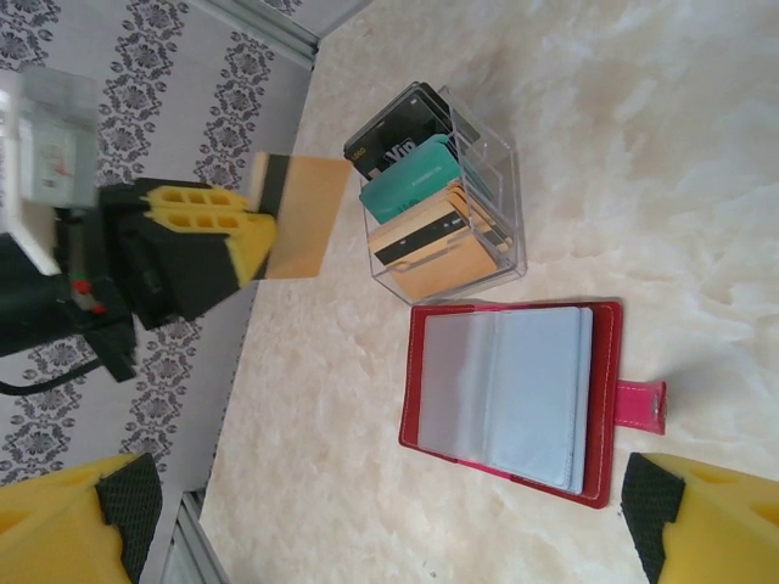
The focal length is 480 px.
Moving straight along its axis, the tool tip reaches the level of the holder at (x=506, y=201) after 9.5in.
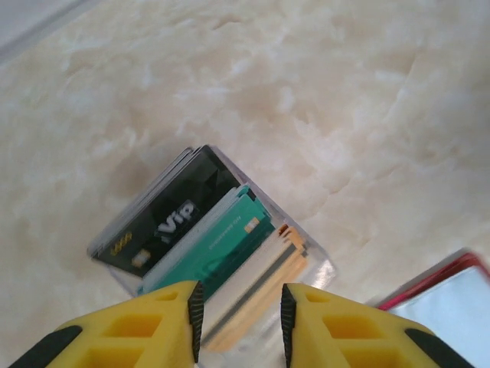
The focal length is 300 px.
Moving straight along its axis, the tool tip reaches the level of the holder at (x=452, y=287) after 3.3in.
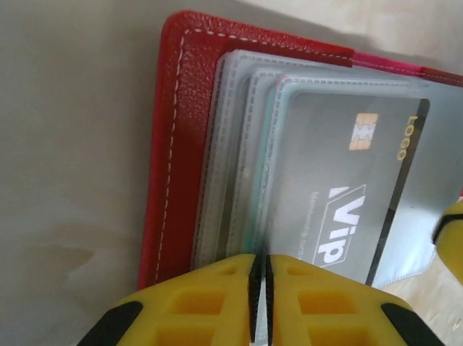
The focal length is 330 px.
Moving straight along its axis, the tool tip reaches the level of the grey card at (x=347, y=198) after 0.6in.
